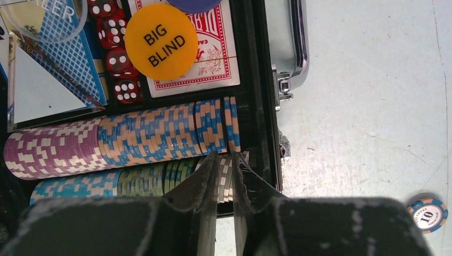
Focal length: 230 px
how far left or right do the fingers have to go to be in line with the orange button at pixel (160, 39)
left by 42 millimeters

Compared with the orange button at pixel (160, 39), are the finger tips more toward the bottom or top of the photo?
bottom

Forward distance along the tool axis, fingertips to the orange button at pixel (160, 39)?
around 61 millimeters

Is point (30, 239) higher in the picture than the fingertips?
no

